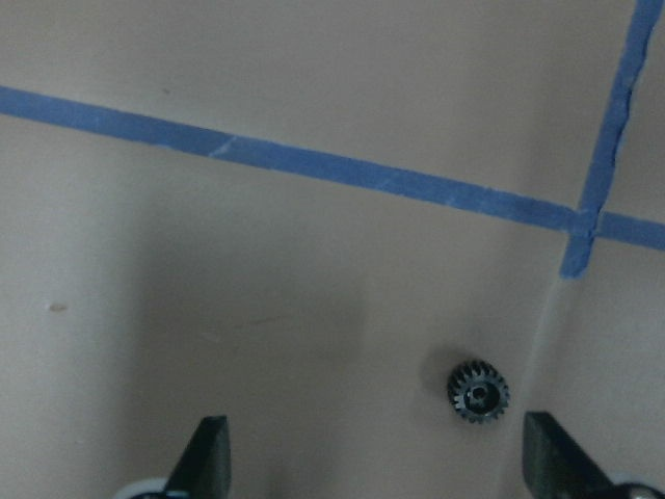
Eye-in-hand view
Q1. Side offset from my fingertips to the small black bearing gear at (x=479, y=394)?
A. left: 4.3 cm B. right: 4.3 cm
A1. B

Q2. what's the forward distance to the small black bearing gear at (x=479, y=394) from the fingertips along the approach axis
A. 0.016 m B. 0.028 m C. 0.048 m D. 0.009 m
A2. B

